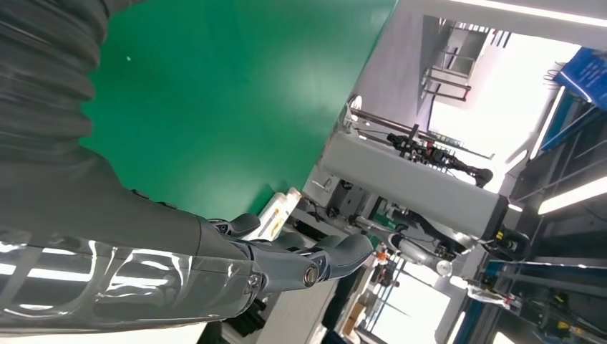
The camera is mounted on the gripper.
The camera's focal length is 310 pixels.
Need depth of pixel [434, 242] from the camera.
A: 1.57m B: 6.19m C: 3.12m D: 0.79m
A
